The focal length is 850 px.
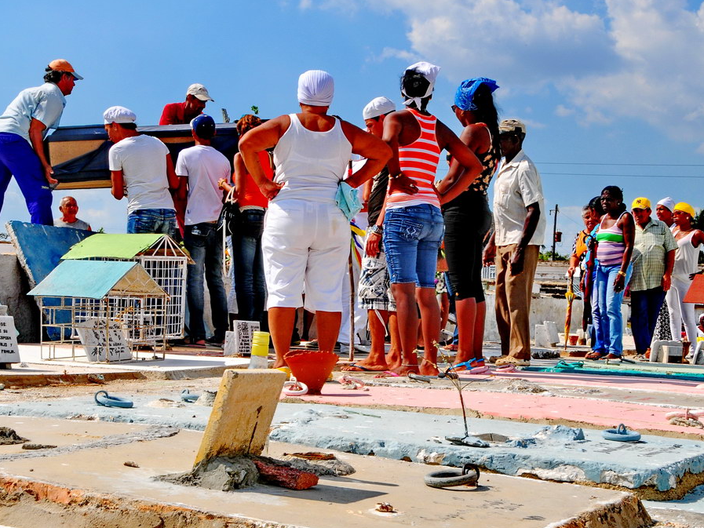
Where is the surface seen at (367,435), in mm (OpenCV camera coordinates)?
(61, 666, 3303)

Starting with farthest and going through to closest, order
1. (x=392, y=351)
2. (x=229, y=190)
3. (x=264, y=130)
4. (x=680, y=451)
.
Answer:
(x=229, y=190) > (x=392, y=351) > (x=264, y=130) > (x=680, y=451)

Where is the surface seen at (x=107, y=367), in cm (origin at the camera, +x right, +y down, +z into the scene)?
(-192, 81, 666)

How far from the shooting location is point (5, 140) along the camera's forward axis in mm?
8986

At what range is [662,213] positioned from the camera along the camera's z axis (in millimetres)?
11141

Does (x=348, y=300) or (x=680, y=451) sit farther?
(x=348, y=300)

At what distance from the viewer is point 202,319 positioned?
31.3 ft

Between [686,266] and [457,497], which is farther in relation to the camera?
[686,266]

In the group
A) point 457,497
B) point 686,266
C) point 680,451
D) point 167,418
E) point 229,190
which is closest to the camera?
point 457,497

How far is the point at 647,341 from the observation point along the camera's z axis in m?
10.2

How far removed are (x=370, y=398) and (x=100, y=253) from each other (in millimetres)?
4106

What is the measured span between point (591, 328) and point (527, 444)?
965 centimetres

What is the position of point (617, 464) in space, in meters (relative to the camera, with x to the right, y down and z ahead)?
(0.86, 0.65, 2.78)

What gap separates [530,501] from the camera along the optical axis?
7.94ft

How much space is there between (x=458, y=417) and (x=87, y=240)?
5.42 m

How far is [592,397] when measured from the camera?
17.3 feet

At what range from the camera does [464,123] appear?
23.1ft

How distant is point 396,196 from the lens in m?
6.00

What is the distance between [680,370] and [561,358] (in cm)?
185

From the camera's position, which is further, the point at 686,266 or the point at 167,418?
the point at 686,266

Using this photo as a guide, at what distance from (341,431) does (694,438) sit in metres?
1.59

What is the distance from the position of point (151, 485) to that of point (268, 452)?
2.18 feet

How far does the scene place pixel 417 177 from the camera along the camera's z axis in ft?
19.9
